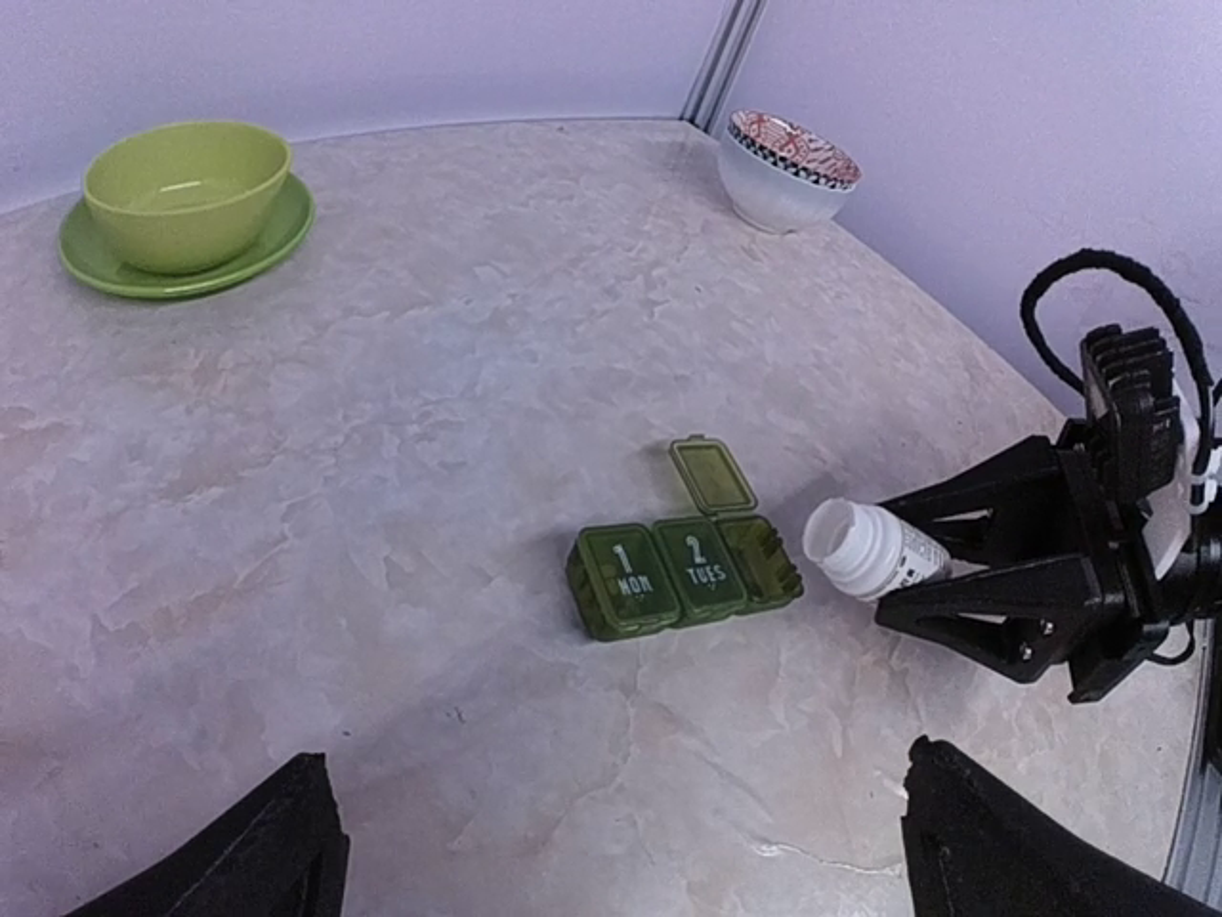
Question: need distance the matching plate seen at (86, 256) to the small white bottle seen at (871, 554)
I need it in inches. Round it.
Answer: 15 inches.

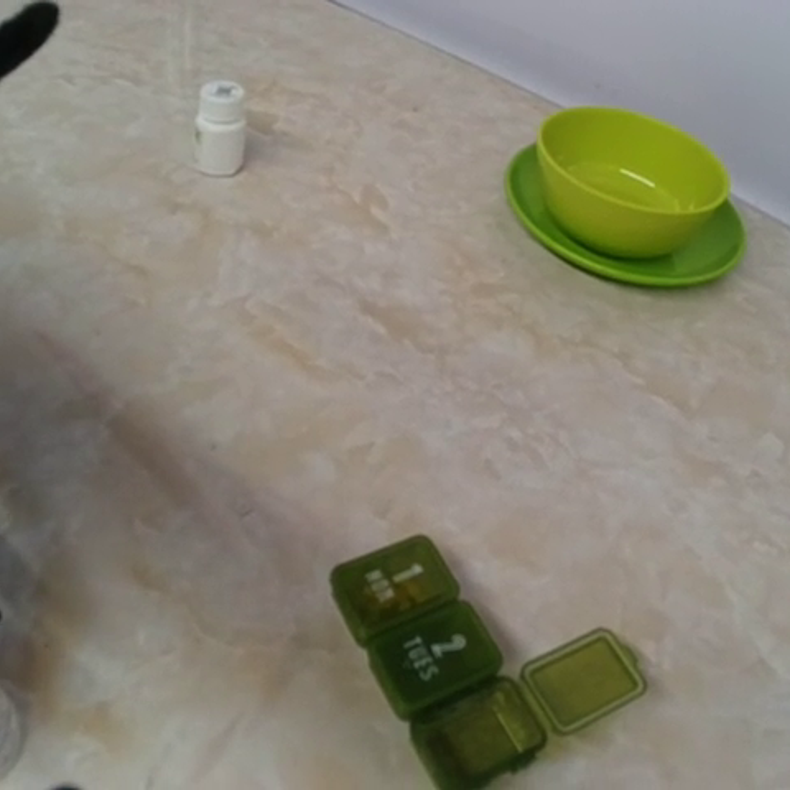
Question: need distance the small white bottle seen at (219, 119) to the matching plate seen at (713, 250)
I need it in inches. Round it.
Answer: 12 inches.

